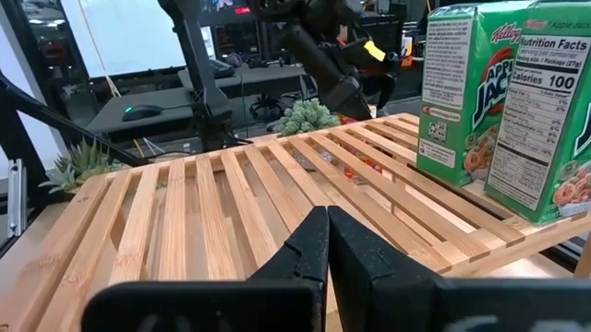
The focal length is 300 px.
**Question:** Quick sanity check: the surface at 379,121 more than 7.1 inches out from the camera?
[A] Yes
[B] No
**Answer:** A

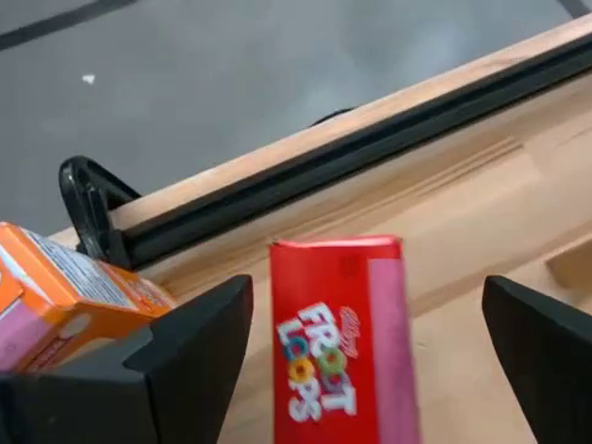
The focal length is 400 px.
**Question:** Quick sanity check: the red cereal box at 341,339 more than 7 inches out from the camera?
[A] No
[B] Yes
**Answer:** A

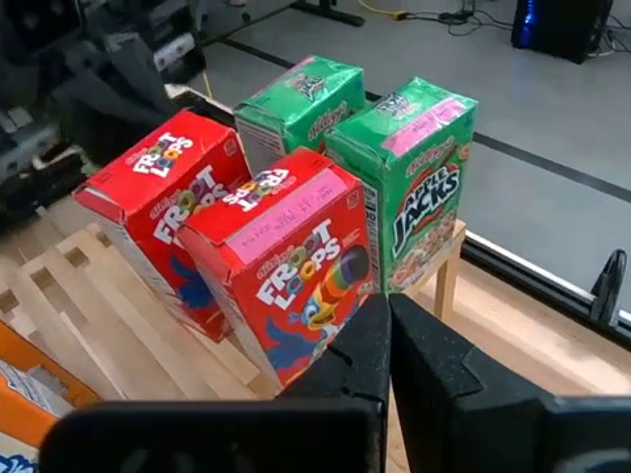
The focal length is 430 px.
**Question:** Quick sanity check: the red boxes at 297,263 more than 10 inches out from the camera?
[A] No
[B] Yes
**Answer:** A

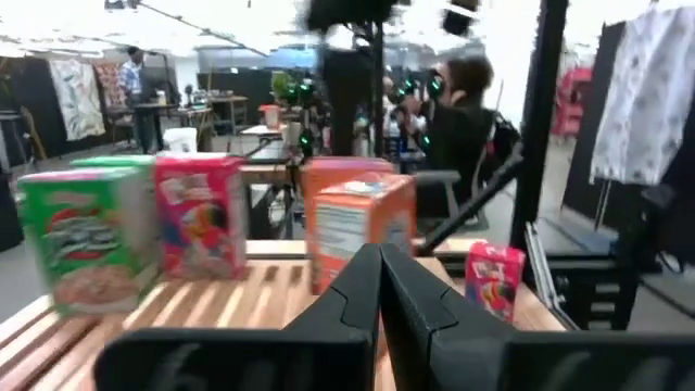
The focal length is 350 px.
**Question:** Quick sanity check: the surface at 409,301 more than 4 inches out from the camera?
[A] Yes
[B] No
**Answer:** B

